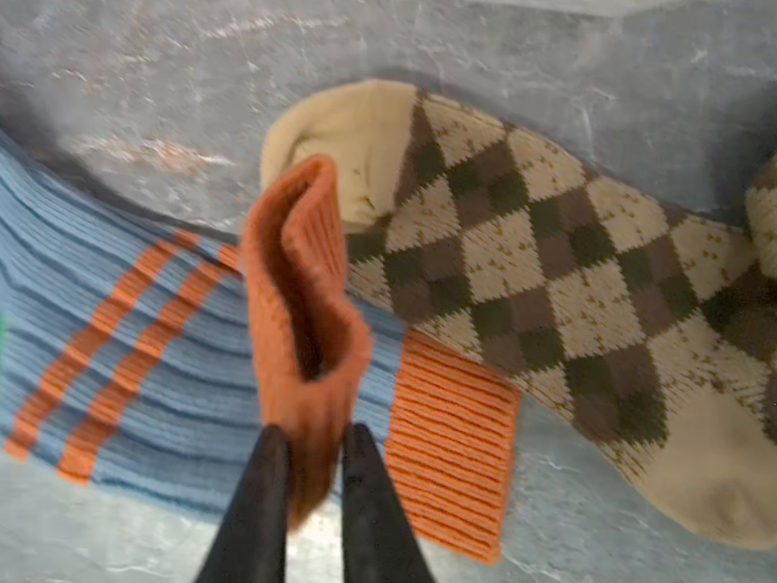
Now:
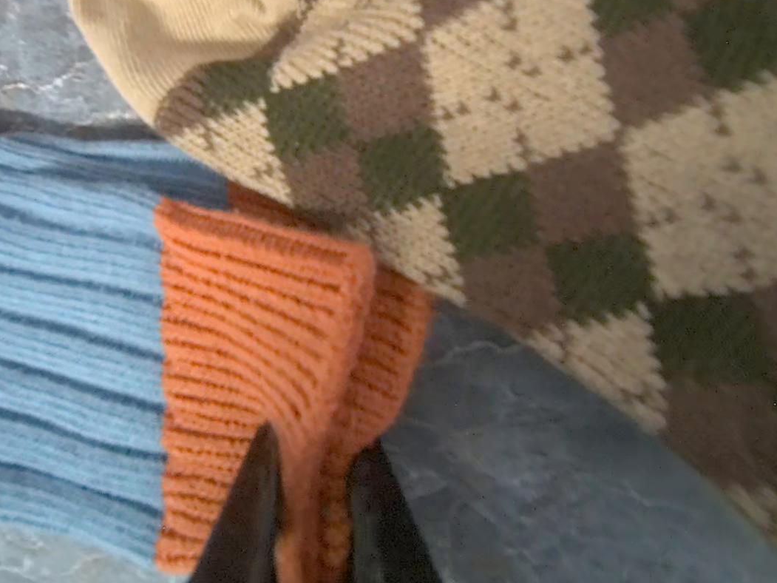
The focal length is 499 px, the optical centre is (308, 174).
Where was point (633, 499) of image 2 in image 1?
[550, 464]
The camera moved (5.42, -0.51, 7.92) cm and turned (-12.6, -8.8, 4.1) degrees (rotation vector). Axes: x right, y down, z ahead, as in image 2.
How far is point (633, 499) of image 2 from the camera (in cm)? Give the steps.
In image 1: (550, 464)
Lens distortion: small, but non-square pixels can throw off triangulation
Depth: about 8.3 cm
